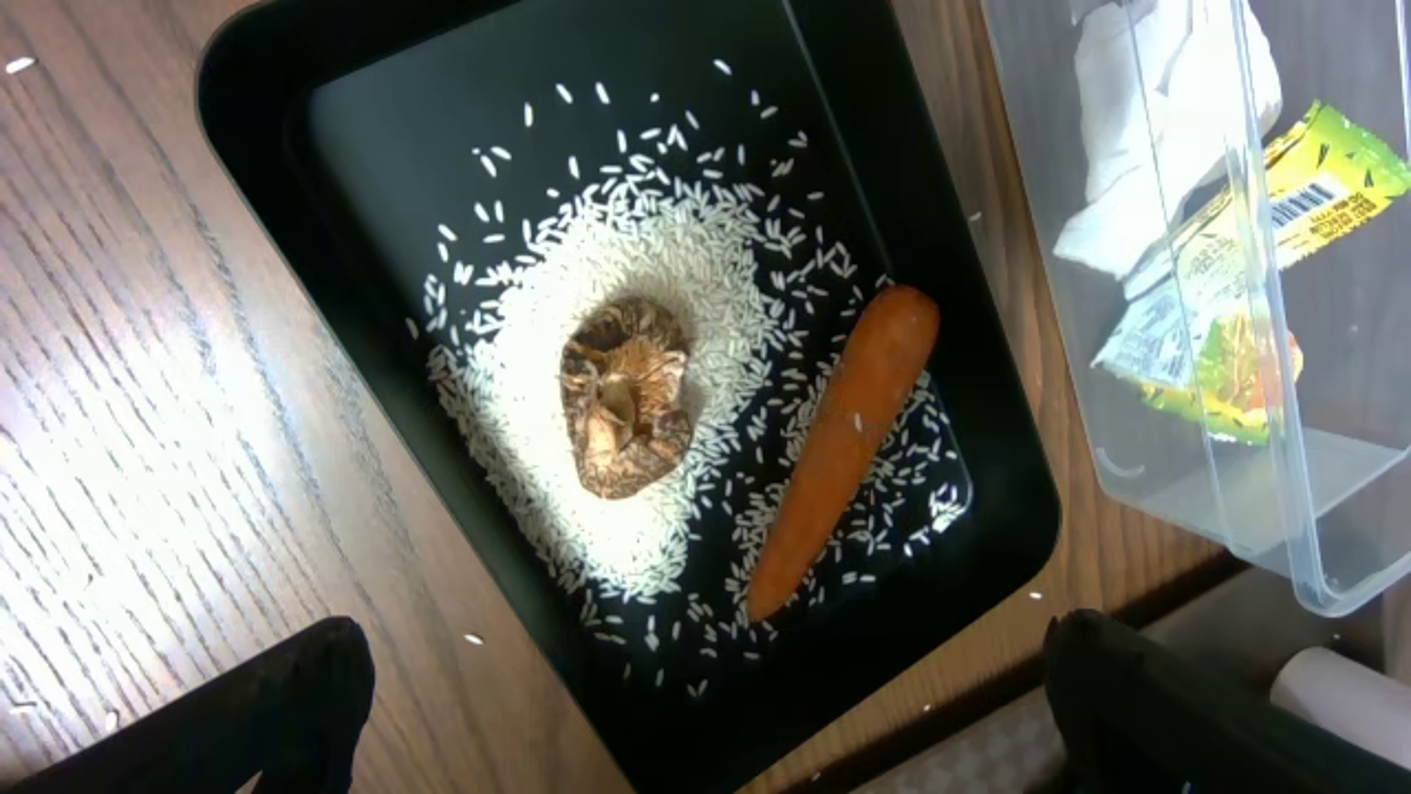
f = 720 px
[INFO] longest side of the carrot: 136mm
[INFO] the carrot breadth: 25mm
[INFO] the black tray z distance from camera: 194mm
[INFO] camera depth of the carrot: 255mm
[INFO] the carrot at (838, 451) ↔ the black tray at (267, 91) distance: 205mm
